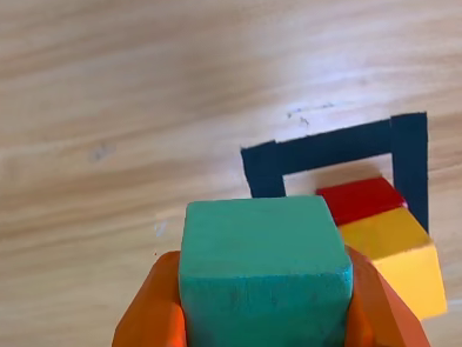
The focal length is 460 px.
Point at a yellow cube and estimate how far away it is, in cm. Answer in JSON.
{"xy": [392, 239], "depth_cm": 21.0}
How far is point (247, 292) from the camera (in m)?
0.11
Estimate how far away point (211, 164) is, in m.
0.26
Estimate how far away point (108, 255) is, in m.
0.29
